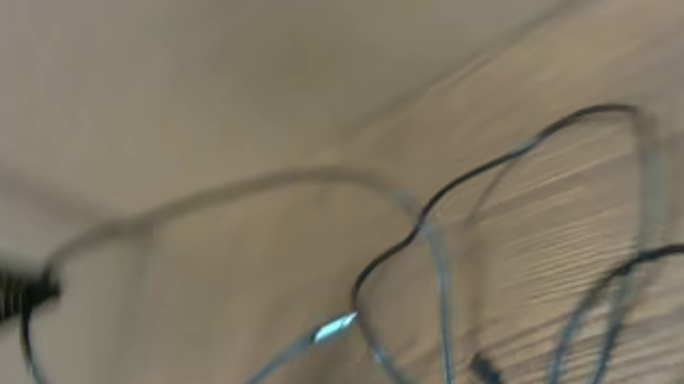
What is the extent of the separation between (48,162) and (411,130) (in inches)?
20.95

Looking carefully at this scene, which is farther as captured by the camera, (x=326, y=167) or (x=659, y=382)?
(x=326, y=167)

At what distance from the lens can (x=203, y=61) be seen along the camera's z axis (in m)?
0.720

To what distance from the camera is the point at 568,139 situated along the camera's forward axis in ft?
1.634

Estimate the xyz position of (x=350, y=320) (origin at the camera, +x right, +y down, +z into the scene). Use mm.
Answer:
(9, 117, 632)

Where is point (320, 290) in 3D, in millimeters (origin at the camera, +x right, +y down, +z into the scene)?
(-20, 98, 694)

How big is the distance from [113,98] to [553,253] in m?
0.533

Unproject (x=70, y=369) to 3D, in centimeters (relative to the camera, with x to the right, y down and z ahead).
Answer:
(-39.0, 26.0, 104.2)

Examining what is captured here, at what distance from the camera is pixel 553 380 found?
0.423 m

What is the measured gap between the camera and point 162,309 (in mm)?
1019

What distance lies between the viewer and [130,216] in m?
1.077

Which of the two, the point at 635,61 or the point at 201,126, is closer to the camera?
the point at 635,61

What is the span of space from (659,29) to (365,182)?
0.320m

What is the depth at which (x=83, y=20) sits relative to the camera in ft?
2.295

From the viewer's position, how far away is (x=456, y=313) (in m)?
0.522

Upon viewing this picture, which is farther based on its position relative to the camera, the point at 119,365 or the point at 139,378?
the point at 119,365

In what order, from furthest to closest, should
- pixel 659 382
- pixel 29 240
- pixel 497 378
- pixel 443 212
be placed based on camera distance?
pixel 29 240, pixel 443 212, pixel 497 378, pixel 659 382

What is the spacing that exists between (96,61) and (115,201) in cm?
33.3

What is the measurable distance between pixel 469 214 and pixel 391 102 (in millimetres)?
200

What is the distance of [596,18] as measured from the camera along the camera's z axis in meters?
0.524

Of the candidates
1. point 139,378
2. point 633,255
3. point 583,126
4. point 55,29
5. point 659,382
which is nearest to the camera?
point 659,382

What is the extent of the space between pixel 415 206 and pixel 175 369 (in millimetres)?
450

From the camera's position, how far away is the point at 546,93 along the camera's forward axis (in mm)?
535
